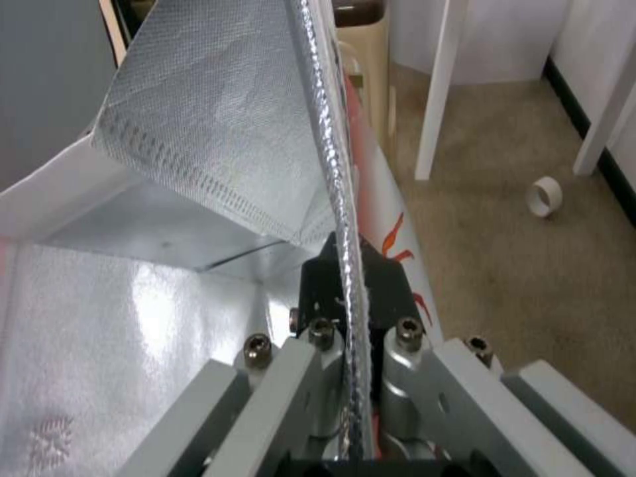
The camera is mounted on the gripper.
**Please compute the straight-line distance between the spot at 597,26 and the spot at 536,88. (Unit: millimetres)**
I get 235 millimetres.

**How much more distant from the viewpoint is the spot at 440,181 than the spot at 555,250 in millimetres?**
Approximately 172 millimetres.

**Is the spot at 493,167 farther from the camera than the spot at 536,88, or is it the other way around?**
The spot at 536,88 is more distant.

